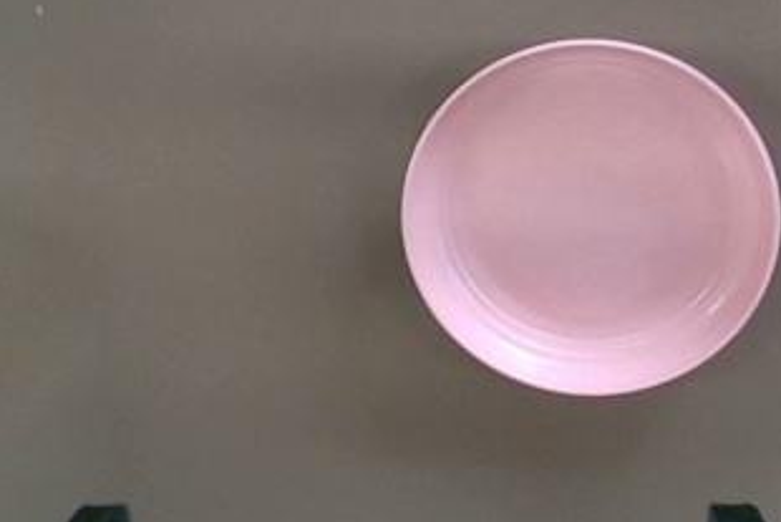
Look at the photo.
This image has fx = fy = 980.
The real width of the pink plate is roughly 199mm.
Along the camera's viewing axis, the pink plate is 533mm out.
